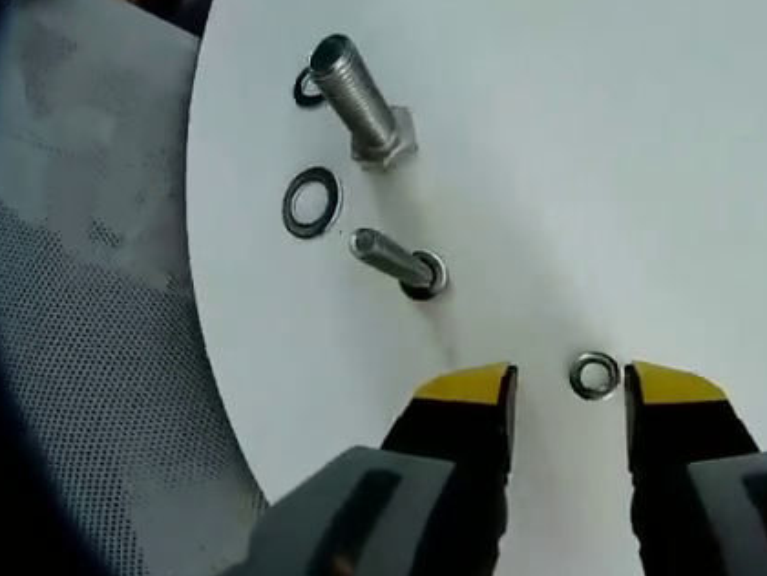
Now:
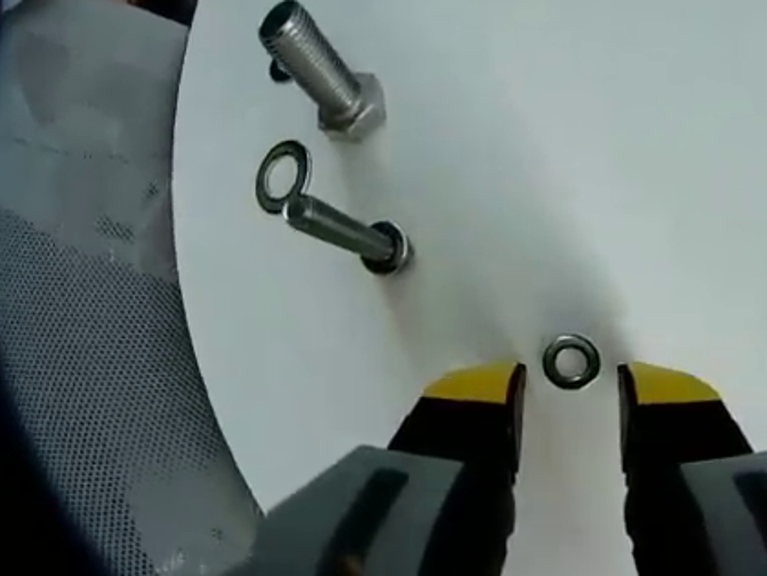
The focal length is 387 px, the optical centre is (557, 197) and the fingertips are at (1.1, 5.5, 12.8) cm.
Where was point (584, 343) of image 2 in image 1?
[607, 359]
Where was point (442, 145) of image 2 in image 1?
[474, 180]
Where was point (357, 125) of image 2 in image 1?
[391, 158]
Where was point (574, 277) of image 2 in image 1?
[594, 300]
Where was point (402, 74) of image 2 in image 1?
[429, 102]
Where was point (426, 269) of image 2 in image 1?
[460, 295]
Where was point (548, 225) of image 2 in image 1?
[572, 255]
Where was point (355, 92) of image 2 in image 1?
[391, 126]
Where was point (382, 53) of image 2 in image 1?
[406, 82]
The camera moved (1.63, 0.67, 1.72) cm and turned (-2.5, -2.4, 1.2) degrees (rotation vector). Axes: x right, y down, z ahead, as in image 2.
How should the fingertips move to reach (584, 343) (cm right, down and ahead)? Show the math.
Match in image 1: (607, 359)
Lens distortion: small
Corrected for the turn = (607, 359) rotated by (2.5, 2.4, -1.2) degrees = (626, 339)
Parallax in x = 626 - 584 = 42 px
Pixels from centre = 626 - 557 = 69 px
Depth = (focal length * move right - pixels from centre * move ahead) / parallax = (387 * 1.63 - 69 * 1.72) / 42 = (630.81 - 118.68) / 42 = 512.13 / 42 = 12.2 cm
Right of the camera: about 0.9 cm
Down from the camera: about 4.8 cm
From the fingertips = (right, down, depth) - fingertips = (0.9, 4.8, 12.2) - (1.1, 5.5, 12.8) = (-0.2, -0.7, -0.6) cm
If I closed now, would that point be between the fingertips? yes
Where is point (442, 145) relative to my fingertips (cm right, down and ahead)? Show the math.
Match in image 1: (474, 180)
Lens distortion: small
Corrected for the turn = (474, 180) rotated by (2.5, 2.4, -1.2) degrees = (490, 165)
Parallax in x = 490 - 442 = 48 px
Pixels from centre = 490 - 557 = -67 px
Depth = (focal length * move right - pixels from centre * move ahead) / parallax = (387 * 1.63 - (-67) * 1.72) / 48 = (630.81 - (-115.24)) / 48 = 746.05 / 48 = 15.5 cm
Right of the camera: about -4.7 cm
Down from the camera: about -2.2 cm
From the fingertips = (right, down, depth) - fingertips = (-4.7, -2.2, 15.5) - (1.1, 5.5, 12.8) = (-5.8, -7.7, 2.7) cm
If I closed now, would that point be between the fingertips? no
